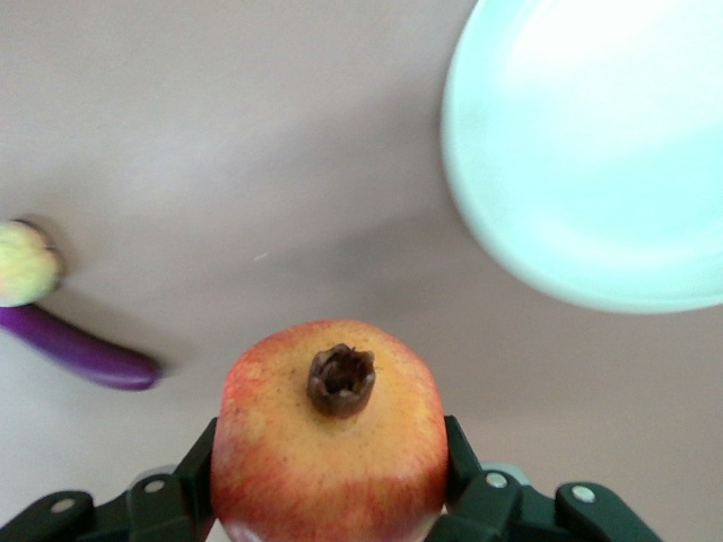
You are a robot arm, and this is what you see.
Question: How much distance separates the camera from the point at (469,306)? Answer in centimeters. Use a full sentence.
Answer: The z-distance from the camera to the point at (469,306) is 32.4 cm.

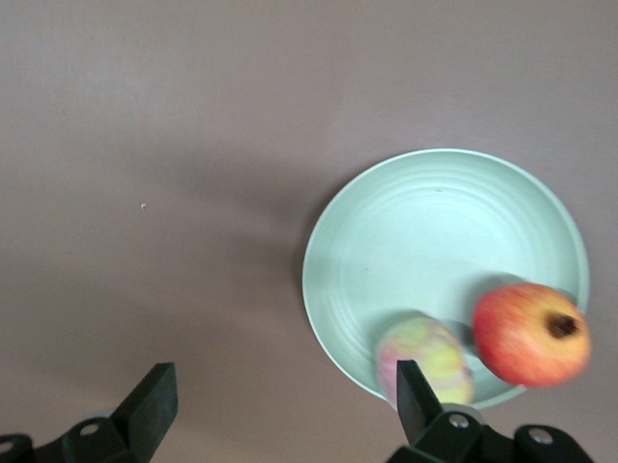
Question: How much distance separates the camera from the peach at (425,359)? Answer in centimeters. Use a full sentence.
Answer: The z-distance from the camera to the peach at (425,359) is 28.0 cm.

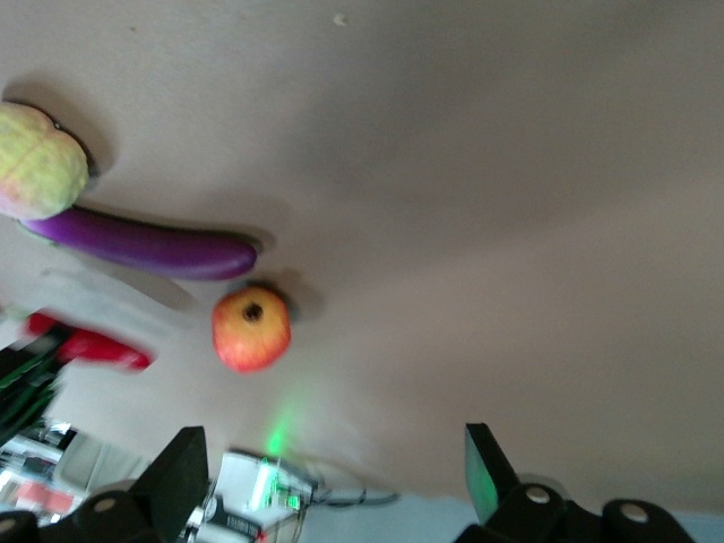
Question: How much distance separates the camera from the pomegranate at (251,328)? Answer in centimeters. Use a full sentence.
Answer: The z-distance from the camera to the pomegranate at (251,328) is 37.7 cm.

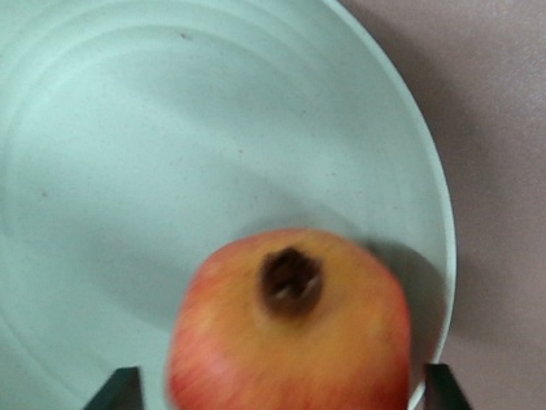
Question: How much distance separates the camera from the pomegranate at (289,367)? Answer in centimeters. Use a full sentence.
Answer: The z-distance from the camera to the pomegranate at (289,367) is 13.4 cm.

